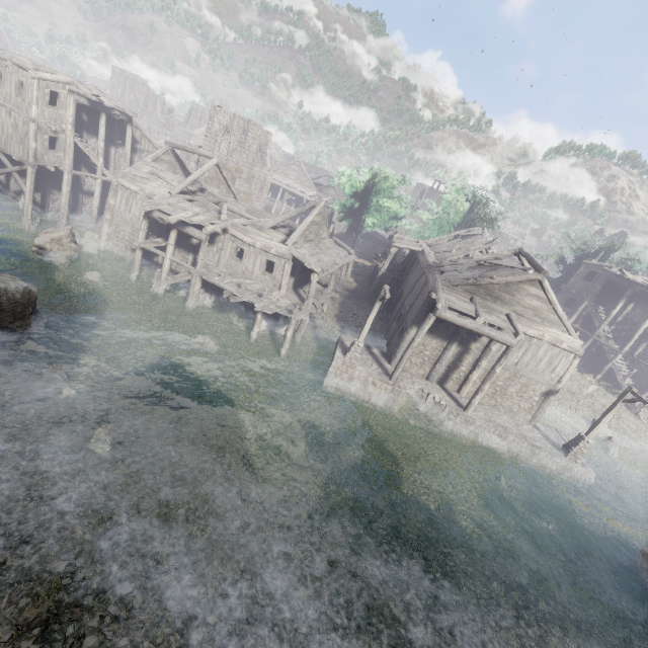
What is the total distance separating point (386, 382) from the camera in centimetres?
1831

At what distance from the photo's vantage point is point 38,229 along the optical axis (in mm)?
24078

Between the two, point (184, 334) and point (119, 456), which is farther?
point (184, 334)

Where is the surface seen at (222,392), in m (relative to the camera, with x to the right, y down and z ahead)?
(-4.80, 3.22, 15.27)

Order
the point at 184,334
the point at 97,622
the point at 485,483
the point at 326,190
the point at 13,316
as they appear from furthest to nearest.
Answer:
1. the point at 326,190
2. the point at 184,334
3. the point at 485,483
4. the point at 13,316
5. the point at 97,622

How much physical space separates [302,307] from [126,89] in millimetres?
62769

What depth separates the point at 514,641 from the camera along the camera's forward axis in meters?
9.48

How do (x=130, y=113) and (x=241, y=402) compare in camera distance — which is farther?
(x=130, y=113)

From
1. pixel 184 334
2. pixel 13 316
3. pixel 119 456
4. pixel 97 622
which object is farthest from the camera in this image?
pixel 184 334

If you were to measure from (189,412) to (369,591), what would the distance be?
8.96 m

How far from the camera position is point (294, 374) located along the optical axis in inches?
731

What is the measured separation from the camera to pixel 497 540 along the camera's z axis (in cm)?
1288

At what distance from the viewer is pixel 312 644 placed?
7.82m

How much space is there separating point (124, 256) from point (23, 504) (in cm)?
2026

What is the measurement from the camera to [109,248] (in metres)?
24.8

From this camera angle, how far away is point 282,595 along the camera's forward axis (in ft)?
28.1

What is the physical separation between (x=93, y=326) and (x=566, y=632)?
22586 millimetres

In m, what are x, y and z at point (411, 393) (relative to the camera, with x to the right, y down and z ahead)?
(4.97, 3.94, 18.39)

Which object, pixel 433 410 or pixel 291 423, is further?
pixel 433 410

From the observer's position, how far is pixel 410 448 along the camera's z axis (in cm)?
1620

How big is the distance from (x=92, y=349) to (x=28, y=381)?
3.00m

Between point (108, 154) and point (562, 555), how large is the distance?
40742 millimetres

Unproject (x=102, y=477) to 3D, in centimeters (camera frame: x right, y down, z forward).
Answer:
(-662, 459, 970)
